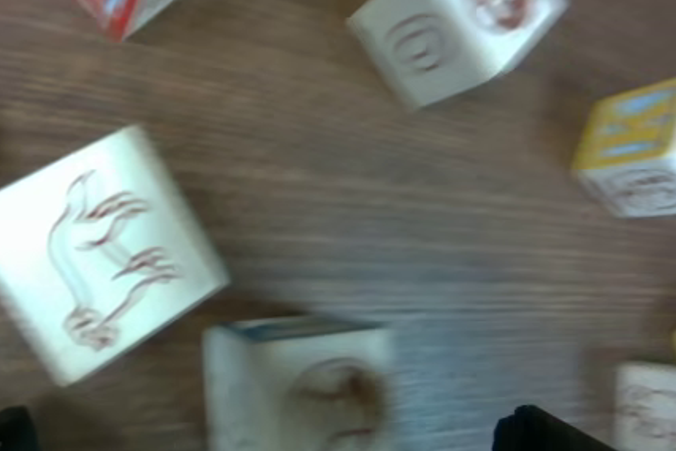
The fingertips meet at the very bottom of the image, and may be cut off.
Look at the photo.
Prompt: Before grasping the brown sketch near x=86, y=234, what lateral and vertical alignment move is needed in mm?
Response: Left by 29 mm / up by 39 mm

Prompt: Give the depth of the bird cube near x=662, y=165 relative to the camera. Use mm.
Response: Around 151 mm

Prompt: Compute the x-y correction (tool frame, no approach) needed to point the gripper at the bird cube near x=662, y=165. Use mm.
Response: Right by 115 mm / up by 29 mm

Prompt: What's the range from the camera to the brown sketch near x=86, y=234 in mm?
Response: Around 82 mm

